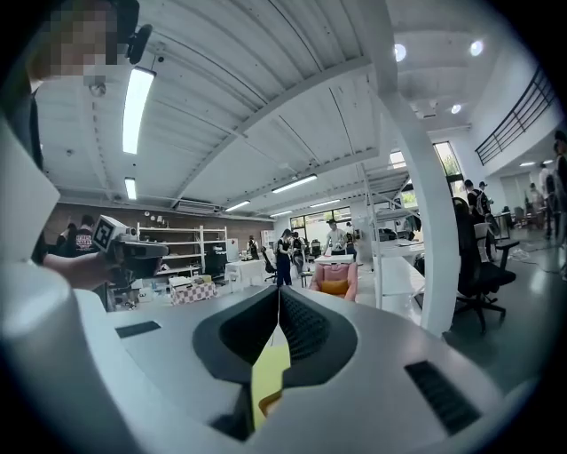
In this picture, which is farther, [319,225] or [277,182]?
[319,225]

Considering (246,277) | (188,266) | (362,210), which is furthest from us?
(362,210)

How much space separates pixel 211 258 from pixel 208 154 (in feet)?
10.809

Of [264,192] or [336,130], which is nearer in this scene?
[336,130]

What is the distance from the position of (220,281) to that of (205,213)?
101.09 inches

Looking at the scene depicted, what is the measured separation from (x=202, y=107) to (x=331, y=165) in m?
2.701

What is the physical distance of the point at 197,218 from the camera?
4594mm

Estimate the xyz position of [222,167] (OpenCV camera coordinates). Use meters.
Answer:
(-1.320, -1.278, 2.576)

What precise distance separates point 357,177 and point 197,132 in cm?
427.9

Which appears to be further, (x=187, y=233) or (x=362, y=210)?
(x=362, y=210)

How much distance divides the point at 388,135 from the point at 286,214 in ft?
13.480

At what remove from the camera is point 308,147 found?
2.288 metres

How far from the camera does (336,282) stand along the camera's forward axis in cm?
173.8

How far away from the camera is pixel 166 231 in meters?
3.552

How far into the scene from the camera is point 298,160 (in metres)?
2.690

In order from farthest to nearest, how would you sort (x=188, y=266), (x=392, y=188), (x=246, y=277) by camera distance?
(x=188, y=266) > (x=246, y=277) > (x=392, y=188)

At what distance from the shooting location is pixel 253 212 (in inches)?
209.32

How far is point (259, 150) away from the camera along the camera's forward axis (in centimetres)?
223.3

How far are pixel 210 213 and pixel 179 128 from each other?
388.1cm

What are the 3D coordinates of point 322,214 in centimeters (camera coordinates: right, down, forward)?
(151.7, -47.8, 507.2)

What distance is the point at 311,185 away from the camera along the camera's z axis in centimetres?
421.9

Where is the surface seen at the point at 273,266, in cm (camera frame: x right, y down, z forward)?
(-32.2, 132.8, 434.4)

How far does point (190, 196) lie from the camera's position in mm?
3769
